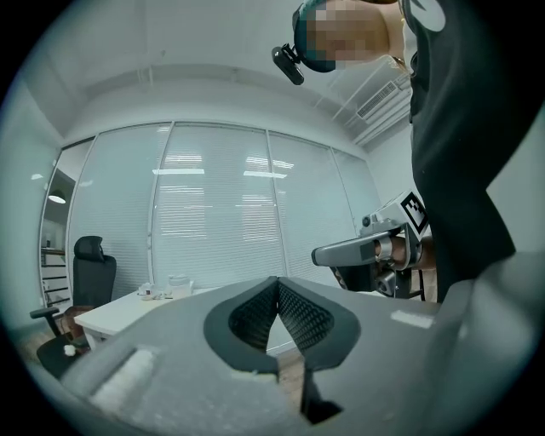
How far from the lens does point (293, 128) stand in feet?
5.191

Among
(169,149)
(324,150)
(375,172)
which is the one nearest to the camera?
(169,149)

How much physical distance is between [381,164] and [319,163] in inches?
64.19

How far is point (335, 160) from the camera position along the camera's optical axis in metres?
1.775

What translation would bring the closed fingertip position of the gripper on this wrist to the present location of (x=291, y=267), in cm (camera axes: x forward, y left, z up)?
(100.7, -15.2, -41.0)

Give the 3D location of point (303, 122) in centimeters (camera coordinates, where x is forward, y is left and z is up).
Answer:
(171.0, -45.8, 147.7)

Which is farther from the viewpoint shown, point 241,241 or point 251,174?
point 251,174

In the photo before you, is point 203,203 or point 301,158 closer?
point 203,203

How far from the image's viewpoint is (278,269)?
107.2 centimetres

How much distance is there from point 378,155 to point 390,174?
1.694ft

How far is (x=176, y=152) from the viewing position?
97.4cm

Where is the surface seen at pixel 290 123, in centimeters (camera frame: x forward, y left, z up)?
(159.4, -23.9, 134.7)

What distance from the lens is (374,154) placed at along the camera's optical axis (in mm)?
2156

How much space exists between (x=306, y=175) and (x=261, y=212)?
28.98 inches

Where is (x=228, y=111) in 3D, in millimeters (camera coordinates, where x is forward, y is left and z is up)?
(1267, 556, 1287)

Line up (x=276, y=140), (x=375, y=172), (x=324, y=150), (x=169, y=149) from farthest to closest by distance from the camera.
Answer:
1. (x=375, y=172)
2. (x=324, y=150)
3. (x=276, y=140)
4. (x=169, y=149)

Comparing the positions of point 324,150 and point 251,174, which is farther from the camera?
point 324,150

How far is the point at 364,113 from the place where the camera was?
159.9 cm

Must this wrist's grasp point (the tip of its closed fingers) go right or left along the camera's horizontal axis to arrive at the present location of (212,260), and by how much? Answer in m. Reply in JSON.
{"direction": "left", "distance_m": 0.484}

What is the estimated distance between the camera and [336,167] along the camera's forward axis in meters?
1.738

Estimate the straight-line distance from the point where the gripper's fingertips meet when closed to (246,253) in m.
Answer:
0.965

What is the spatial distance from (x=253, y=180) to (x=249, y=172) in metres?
0.099

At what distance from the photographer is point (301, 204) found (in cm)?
131.9

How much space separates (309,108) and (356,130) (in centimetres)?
117.1

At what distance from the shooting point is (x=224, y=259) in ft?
3.099

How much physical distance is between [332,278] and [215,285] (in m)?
1.164

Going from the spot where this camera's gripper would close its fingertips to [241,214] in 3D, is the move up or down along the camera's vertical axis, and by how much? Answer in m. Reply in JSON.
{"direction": "up", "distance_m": 0.077}
